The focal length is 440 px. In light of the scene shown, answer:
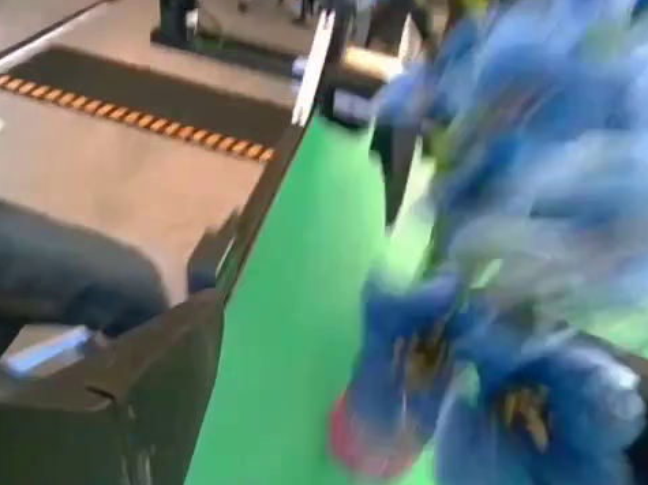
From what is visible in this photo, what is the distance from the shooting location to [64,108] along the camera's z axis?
6.390ft

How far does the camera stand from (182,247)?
1524 millimetres

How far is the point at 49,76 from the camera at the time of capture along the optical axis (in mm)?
2097

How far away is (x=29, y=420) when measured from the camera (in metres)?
0.040

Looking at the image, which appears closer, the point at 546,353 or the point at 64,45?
the point at 546,353

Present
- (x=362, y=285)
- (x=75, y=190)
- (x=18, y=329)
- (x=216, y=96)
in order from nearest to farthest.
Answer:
(x=362, y=285)
(x=18, y=329)
(x=75, y=190)
(x=216, y=96)

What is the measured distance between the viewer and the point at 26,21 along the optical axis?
2.458 meters

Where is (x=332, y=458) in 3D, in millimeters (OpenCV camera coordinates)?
(5, 149, 305)

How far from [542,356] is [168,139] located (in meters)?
2.037

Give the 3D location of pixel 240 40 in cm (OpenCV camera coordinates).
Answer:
(-13.6, -33.0, 71.1)

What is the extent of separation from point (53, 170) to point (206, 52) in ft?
4.210

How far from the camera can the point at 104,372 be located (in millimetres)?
63

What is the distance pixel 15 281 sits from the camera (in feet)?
1.993

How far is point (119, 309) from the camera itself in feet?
2.171

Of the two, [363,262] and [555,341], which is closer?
[555,341]

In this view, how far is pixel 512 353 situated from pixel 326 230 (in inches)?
14.67

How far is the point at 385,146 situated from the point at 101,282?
1.690 ft

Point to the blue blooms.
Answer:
[521,270]
